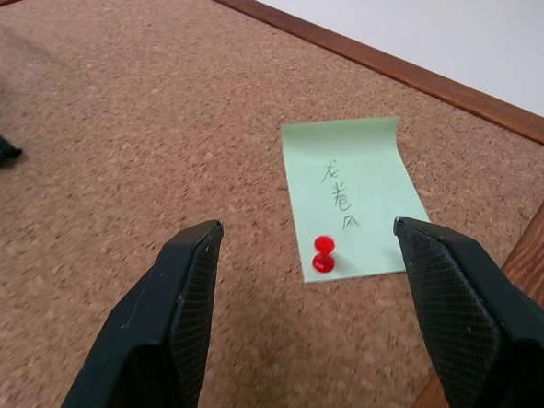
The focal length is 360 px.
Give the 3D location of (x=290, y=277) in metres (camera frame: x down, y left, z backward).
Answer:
(0.025, -0.006, -0.125)

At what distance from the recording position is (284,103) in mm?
187

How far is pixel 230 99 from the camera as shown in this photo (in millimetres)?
190

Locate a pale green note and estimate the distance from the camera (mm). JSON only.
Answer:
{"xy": [351, 194], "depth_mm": 147}

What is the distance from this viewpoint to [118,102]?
0.189 m

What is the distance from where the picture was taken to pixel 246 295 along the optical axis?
121 millimetres

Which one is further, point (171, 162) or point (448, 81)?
point (448, 81)

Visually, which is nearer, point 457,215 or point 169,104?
point 457,215

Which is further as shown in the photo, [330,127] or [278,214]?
[330,127]

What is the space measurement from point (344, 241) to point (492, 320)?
0.239 ft

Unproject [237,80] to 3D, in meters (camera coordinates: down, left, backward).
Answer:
(-0.069, 0.019, -0.200)

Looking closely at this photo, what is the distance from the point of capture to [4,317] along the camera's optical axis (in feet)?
0.382

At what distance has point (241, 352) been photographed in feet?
0.359

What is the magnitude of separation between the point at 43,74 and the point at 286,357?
0.208m

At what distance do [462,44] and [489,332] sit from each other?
0.246 metres

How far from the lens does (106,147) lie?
0.166 meters

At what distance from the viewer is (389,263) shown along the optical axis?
12.7 centimetres

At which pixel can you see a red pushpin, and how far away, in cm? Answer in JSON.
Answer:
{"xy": [324, 253], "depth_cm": 12.2}

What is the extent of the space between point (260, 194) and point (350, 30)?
17.8cm
